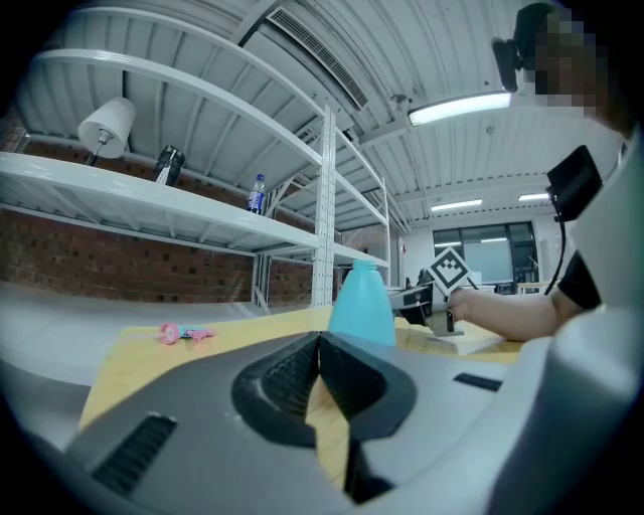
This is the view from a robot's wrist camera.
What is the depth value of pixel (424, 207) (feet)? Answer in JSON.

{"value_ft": 12}

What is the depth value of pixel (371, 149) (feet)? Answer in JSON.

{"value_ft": 7}

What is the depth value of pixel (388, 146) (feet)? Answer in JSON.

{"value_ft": 6}

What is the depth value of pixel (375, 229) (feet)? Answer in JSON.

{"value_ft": 10}

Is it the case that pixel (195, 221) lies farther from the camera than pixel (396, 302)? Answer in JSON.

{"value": true}

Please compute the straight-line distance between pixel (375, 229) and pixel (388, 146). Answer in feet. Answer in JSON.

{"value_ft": 5}

